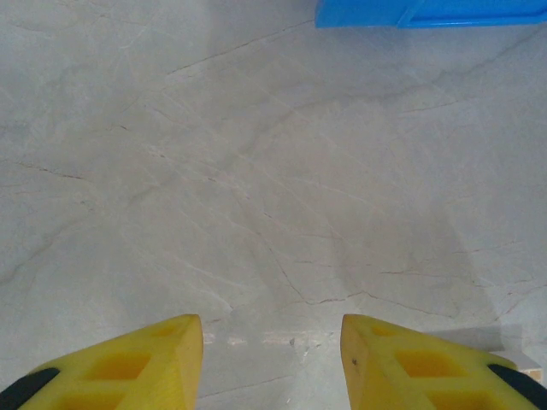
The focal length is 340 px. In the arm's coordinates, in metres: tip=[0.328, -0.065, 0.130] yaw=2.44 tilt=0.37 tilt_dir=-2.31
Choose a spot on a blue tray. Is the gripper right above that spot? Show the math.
Blue tray: at (333, 13)
Where the gripper would land: (266, 249)
Offset right in the image ≈ 0.029 m
Offset up in the image ≈ 0.115 m
Image right, in the arm's axes = (cos(yaw), sin(yaw)) = (cos(2.44), sin(2.44)) = (-0.764, 0.645)
Image up, in the arm's axes = (-sin(yaw), cos(yaw)) = (-0.645, -0.764)
Move = offset right * image right + offset up * image up = 0.029 * (-0.764, 0.645) + 0.115 * (-0.645, -0.764) = (-0.096, -0.069) m
Target = tip + move = (0.328, -0.065) + (-0.096, -0.069) = (0.232, -0.134) m
Distance to move = sqrt((-0.096)^2 + (-0.069)^2) = 0.118 m
Lined up (within 0.02 m)? 0.118 >= 0.02, so no
